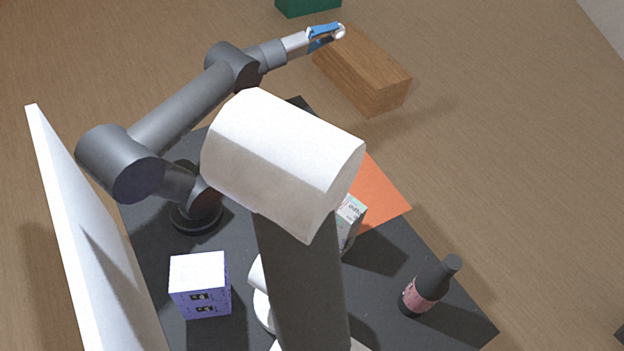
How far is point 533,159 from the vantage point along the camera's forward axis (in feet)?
7.642

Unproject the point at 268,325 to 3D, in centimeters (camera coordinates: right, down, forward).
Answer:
(-8.5, 29.5, 70.9)

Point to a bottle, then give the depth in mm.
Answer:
(428, 287), 666 mm

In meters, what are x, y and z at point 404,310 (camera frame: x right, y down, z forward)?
(0.197, 0.289, 0.771)

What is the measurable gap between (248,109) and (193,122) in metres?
0.427

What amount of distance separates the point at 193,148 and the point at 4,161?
62.57 inches

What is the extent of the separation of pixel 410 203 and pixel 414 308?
133.5cm

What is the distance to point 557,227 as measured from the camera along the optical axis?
202.3 cm

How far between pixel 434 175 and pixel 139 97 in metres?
1.906

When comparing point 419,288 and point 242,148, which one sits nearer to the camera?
point 242,148

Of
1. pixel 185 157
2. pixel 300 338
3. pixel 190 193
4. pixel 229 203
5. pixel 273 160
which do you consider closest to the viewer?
pixel 273 160

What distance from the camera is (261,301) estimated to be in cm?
73.4

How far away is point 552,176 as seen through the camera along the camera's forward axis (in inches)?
88.75

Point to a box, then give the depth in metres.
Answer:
(200, 285), 0.617 metres

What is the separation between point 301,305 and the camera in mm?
338

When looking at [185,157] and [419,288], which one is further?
[185,157]

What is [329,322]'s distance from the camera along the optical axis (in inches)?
13.78

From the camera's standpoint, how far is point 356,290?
804 millimetres

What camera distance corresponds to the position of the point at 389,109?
245.1cm
